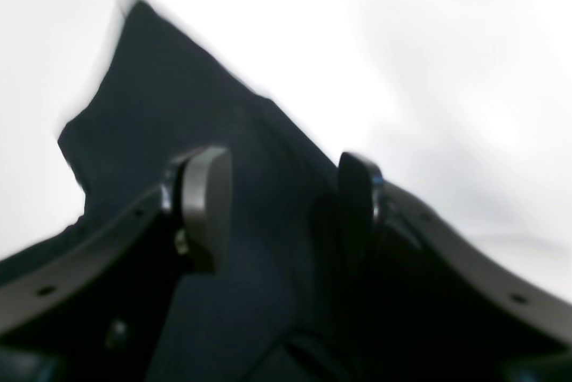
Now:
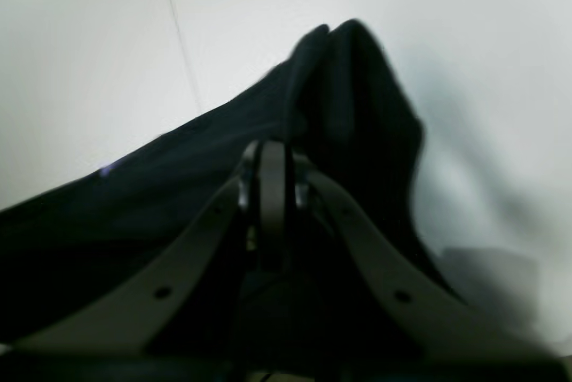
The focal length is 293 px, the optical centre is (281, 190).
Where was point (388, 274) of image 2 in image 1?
on the gripper
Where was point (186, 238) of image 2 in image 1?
on the gripper
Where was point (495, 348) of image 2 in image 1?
on the gripper
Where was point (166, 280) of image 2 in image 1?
on the gripper
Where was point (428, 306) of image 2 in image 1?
on the gripper
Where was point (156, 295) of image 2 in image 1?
on the gripper
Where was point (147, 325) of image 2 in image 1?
on the gripper
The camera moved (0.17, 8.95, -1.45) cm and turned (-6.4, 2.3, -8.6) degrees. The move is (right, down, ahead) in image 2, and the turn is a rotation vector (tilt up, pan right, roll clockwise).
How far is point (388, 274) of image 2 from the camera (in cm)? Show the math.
In image 1: it moves with the camera, so can't triangulate
Estimated depth ≈ 6.3 cm
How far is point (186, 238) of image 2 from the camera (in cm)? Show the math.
In image 1: it moves with the camera, so can't triangulate
Estimated depth ≈ 7.5 cm
